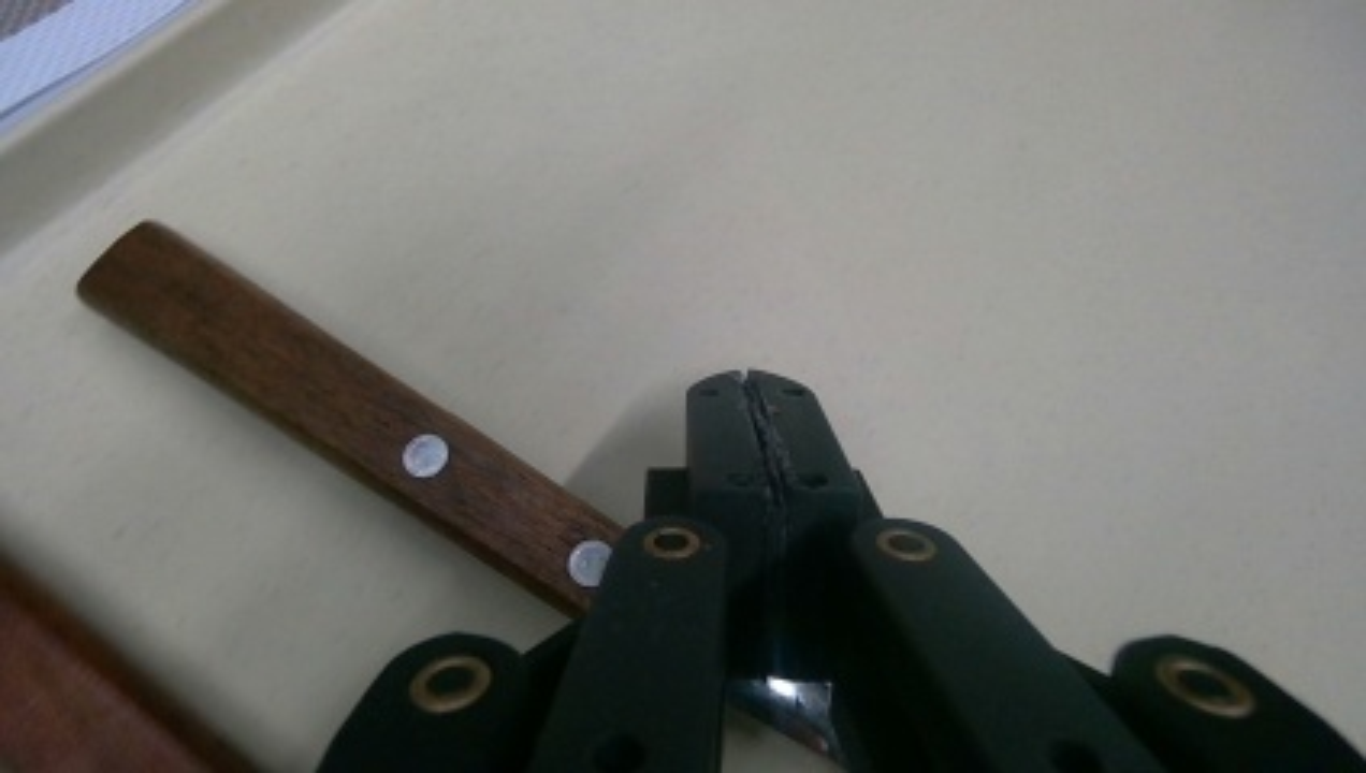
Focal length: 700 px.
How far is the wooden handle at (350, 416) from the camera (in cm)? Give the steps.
True span ≈ 1.4 cm
Opposite edges: (326, 454), (381, 370)
Apparent span = √((381 − 326)² + (454 − 370)²) = 100 px
Depth = focal length × true span / apparent span = 700 × 1.4 / 100 = 9.8 cm
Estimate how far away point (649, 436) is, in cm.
11.6
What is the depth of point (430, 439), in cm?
10.3
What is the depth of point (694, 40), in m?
0.148
